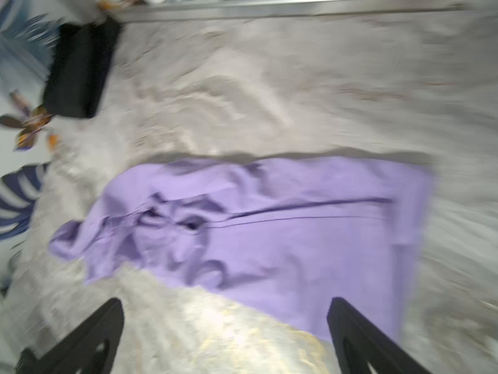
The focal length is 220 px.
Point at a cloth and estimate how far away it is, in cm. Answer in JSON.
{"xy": [286, 234], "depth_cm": 27.9}
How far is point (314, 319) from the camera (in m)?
0.253
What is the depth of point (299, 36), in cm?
30.9
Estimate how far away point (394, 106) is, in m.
0.251
